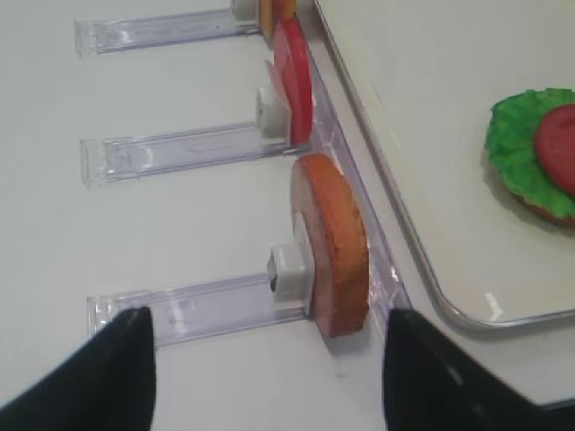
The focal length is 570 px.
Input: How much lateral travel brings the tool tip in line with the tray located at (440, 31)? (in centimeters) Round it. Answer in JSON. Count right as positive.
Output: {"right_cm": 15}
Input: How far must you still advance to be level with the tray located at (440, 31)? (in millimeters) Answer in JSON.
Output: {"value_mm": 401}
